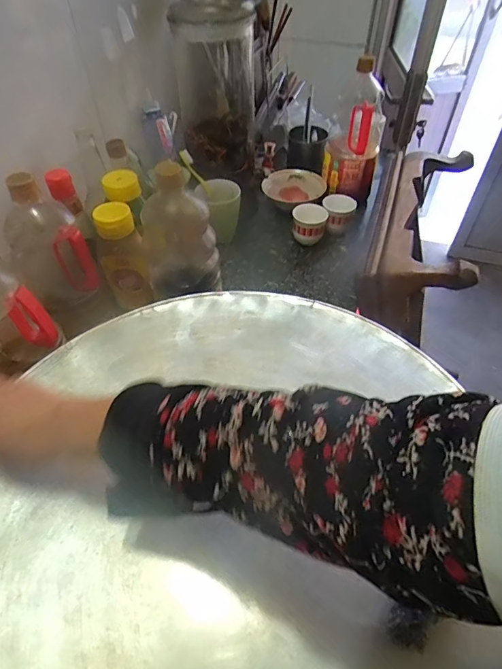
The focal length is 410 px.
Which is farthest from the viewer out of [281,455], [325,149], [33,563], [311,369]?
[325,149]

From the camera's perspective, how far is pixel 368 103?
2.850ft

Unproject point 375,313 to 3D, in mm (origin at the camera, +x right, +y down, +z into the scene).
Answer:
(234, -39, 778)

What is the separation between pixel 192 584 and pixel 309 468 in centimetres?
22.1

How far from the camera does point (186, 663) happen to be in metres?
0.325

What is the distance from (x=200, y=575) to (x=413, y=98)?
128.8cm

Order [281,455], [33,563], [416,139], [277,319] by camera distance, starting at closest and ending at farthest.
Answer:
[281,455], [33,563], [277,319], [416,139]

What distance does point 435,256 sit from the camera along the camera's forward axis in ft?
8.555

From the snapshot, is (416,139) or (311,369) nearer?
(311,369)

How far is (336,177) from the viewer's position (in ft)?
3.187

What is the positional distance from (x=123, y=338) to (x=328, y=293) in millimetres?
427

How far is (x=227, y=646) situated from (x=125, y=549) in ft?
0.397

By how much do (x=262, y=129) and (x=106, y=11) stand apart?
435mm

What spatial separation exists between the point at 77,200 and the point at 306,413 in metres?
0.555

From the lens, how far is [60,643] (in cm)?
33.3

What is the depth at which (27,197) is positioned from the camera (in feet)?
1.708

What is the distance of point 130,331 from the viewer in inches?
22.03

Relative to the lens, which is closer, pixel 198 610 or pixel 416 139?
pixel 198 610

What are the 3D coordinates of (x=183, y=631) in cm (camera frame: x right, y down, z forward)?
(-5.5, 24.4, 33.9)

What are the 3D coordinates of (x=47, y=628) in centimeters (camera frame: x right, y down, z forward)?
(-16.8, 24.2, 34.0)

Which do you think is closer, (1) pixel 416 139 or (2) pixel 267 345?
(2) pixel 267 345

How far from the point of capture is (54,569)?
0.370 m

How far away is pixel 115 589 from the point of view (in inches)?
14.17
